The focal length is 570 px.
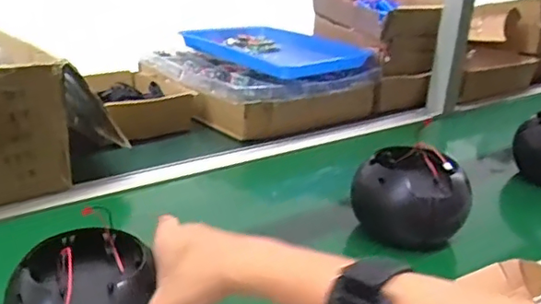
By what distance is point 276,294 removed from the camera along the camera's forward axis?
321 millimetres

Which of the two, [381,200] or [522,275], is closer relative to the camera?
[522,275]

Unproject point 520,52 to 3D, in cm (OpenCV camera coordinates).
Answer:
(57.9, -23.1, 140.0)

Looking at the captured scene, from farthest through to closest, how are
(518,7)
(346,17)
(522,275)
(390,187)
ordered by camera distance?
(518,7), (346,17), (390,187), (522,275)

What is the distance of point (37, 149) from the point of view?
699 mm

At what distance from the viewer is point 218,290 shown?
344 mm

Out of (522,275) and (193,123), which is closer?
(522,275)

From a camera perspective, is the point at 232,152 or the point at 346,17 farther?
the point at 346,17

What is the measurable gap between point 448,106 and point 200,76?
496 mm

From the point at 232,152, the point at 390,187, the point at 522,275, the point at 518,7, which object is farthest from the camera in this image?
the point at 518,7

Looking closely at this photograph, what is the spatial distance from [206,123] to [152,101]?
4.04 inches

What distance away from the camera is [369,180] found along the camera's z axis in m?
0.66

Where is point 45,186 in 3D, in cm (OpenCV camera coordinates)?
(-29.5, 4.5, 72.1)

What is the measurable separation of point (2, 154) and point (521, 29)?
45.96 inches

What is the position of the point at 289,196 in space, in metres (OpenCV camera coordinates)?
(0.034, 0.082, 1.033)

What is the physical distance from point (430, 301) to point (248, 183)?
2.432ft

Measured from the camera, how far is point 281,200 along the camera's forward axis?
102.9 cm

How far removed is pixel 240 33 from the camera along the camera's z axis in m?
1.23

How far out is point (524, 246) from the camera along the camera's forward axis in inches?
36.27

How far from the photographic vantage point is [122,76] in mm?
1109

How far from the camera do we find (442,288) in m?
0.29

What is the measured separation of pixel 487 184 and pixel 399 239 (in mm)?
346

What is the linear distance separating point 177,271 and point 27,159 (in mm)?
419
